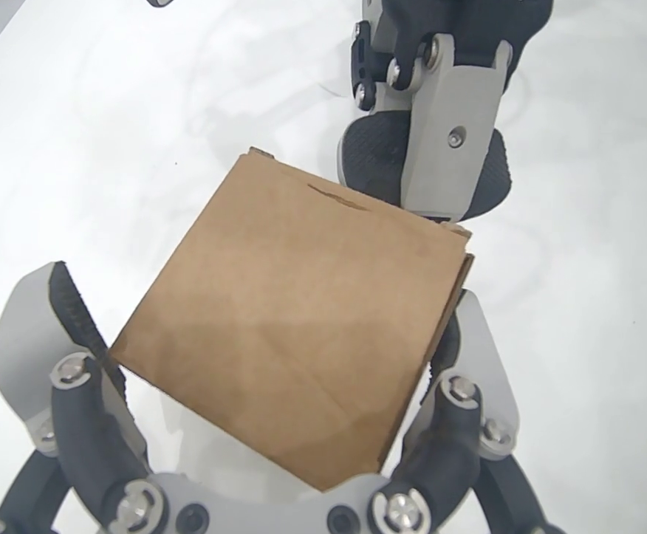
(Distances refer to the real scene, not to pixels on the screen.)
d(the spot at (x=160, y=134), the spot at (x=638, y=484)): 0.315 m
depth order the spot at (x=204, y=507) vs the spot at (x=160, y=134) - farther: The spot at (x=160, y=134)
the spot at (x=589, y=329) z distance from camera: 0.190 m
the spot at (x=638, y=484) camera depth: 0.163 m
camera-to-spot at (x=313, y=433) distance: 0.086 m
